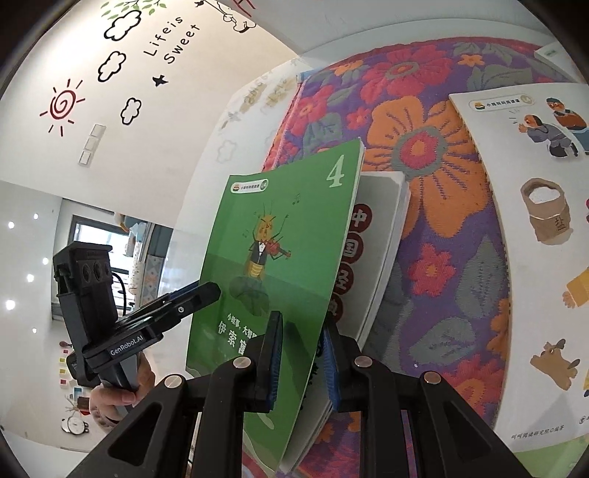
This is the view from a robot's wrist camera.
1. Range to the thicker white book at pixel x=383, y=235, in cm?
11.4 cm
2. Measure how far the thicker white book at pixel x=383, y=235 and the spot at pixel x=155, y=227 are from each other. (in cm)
154.0 cm
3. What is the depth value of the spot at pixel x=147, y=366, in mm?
175 mm
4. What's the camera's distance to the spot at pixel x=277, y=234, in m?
0.151 m
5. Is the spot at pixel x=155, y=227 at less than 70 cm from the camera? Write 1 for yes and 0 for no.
0
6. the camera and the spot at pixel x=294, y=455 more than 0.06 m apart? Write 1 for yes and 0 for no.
1
